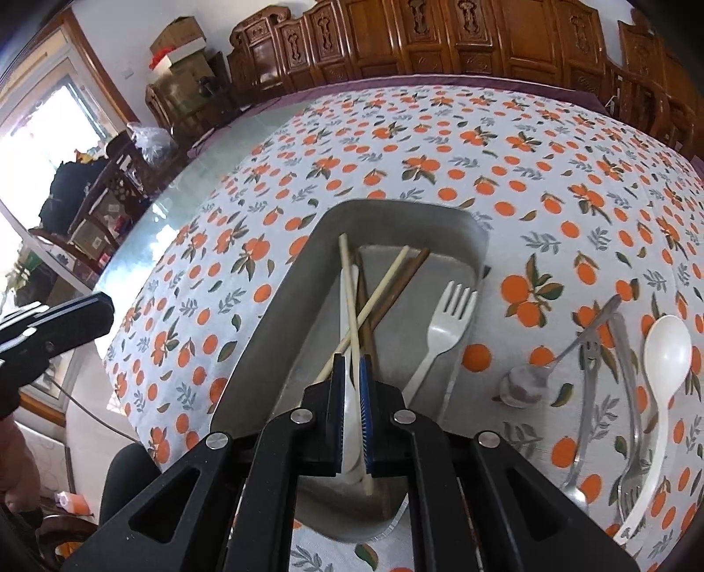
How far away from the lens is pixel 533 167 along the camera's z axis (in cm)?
23.9

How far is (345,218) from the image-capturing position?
213 mm

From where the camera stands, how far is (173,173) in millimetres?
1327

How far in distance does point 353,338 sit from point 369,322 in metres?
0.022

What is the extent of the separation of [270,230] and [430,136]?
25.6cm

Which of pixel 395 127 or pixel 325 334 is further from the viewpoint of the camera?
pixel 395 127

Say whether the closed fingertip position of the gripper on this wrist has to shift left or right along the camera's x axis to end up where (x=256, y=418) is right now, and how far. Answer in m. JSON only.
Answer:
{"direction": "left", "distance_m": 0.068}

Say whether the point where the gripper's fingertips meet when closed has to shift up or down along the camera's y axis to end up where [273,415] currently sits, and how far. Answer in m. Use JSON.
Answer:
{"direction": "down", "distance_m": 0.053}

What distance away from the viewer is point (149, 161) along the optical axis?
4.038 ft

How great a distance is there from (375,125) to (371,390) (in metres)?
0.438

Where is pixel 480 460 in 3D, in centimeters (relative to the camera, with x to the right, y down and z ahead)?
(3.6, 4.5, 5.8)

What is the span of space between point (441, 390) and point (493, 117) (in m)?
0.421

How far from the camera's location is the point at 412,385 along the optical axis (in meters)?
0.167

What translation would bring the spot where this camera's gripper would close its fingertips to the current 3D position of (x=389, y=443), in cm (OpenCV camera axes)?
(1.0, 0.7, -5.7)

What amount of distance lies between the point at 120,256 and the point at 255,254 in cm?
53.3

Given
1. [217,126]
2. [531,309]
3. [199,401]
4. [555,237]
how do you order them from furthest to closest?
[217,126], [199,401], [555,237], [531,309]

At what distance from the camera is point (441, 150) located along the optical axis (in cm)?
29.8

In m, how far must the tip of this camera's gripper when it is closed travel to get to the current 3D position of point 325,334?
0.083

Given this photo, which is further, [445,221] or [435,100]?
[435,100]

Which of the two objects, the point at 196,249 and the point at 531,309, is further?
the point at 196,249

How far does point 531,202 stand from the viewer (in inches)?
8.51

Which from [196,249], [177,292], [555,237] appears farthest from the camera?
[196,249]

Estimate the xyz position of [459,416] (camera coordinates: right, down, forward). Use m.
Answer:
(0.069, 0.076, 0.150)

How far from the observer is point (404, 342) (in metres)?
0.187

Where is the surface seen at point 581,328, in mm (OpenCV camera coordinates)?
(171, 24, 146)

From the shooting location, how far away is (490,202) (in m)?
0.231

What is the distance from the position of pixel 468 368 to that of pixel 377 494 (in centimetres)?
10.2
